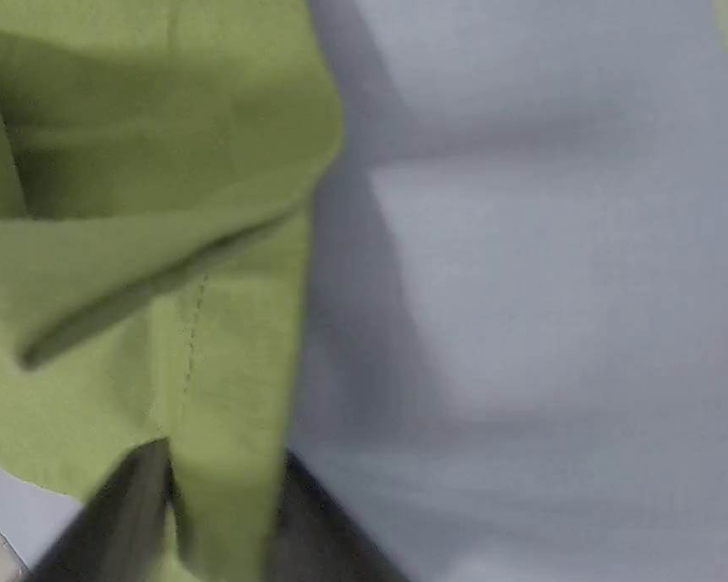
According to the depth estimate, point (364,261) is 7.1 cm from the camera.
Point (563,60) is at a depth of 5.2 cm.
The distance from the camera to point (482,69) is 5.6 cm.
